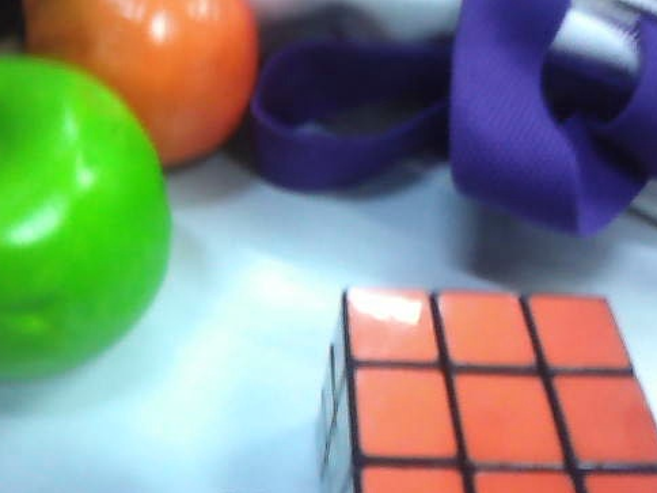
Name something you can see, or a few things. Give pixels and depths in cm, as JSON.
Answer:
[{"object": "green apple", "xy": [2, 212], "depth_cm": 13.4}, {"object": "orange fruit", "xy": [145, 44], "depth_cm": 18.6}]

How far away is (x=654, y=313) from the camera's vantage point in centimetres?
20.4

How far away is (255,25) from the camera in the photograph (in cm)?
21.6

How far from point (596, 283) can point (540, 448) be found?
118mm

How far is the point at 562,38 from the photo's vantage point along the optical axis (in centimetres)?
19.3

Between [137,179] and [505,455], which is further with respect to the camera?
[137,179]

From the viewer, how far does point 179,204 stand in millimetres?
221

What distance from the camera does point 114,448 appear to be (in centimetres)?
16.0

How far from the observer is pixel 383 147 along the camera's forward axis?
0.726ft

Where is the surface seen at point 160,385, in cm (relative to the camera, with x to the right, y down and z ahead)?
(-4.8, 4.0, 17.3)

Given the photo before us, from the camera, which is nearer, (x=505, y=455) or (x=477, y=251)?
(x=505, y=455)

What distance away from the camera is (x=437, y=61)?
21.6cm

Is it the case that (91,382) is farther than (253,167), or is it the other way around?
(253,167)

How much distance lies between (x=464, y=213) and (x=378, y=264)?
4.2cm

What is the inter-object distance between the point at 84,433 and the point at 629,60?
0.190 metres

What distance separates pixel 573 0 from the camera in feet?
0.637

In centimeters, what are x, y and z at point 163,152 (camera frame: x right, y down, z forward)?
(-5.8, -3.3, 21.4)

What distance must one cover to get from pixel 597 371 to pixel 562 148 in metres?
0.075
